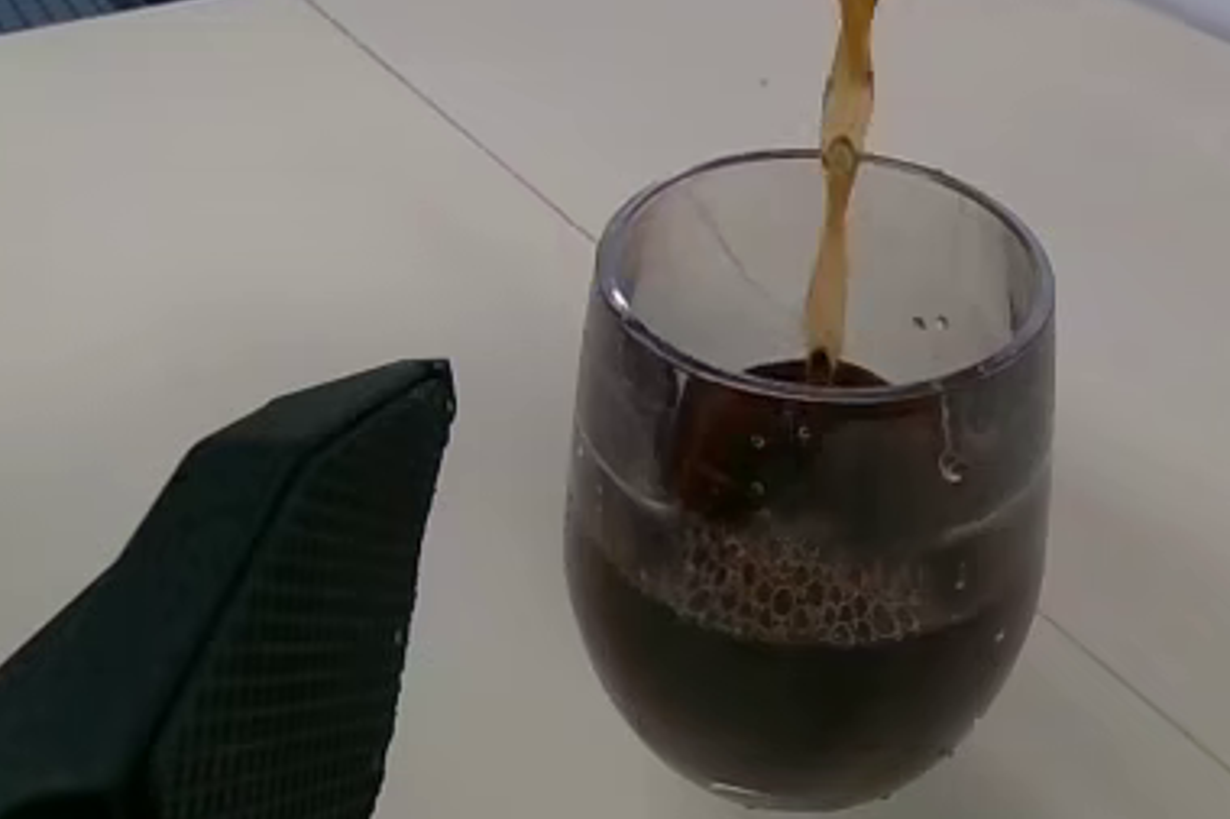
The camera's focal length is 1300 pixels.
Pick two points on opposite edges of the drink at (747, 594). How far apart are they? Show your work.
True size: about 6.4 cm
Endpoints: (570, 576), (1027, 624)
Size in the image = sqrt((1027 - 570)^2 + (624 - 576)^2) = 460 px
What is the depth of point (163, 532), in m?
0.07
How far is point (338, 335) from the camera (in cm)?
42.1
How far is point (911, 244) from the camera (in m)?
0.19
